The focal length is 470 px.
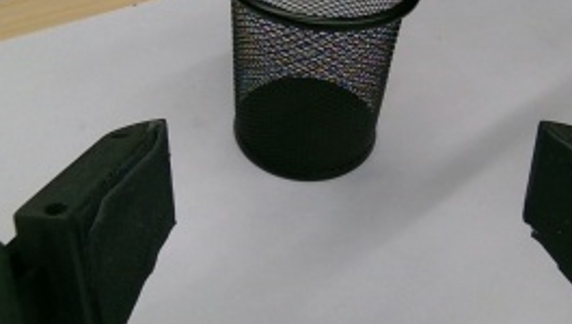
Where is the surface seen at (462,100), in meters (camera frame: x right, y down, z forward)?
(0.118, -0.041, 0.304)

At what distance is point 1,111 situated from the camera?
0.281m

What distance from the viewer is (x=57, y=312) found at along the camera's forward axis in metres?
0.075

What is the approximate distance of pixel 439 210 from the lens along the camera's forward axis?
243 millimetres

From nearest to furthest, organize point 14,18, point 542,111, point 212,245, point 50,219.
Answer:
point 50,219
point 212,245
point 542,111
point 14,18

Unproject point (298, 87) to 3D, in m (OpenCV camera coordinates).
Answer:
(0.006, -0.034, 0.210)

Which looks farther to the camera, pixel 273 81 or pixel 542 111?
pixel 542 111

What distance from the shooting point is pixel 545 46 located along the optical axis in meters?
0.353

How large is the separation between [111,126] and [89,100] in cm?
2.9

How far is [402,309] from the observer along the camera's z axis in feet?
0.674

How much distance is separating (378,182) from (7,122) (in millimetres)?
212

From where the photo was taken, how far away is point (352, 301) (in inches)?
8.19

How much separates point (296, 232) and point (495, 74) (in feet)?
0.652

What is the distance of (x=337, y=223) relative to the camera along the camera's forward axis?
0.235 metres

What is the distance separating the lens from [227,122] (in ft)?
0.928

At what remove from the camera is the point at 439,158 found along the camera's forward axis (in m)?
0.267

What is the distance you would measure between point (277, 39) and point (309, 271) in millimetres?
104

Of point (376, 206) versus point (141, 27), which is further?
point (141, 27)

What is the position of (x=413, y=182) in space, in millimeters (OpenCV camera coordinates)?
(70, 11, 255)

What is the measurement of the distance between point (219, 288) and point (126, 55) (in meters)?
0.188

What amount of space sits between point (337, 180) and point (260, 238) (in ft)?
0.181

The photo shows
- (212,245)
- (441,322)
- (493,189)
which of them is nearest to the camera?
(441,322)

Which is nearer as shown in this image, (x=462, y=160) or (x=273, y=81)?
(x=273, y=81)
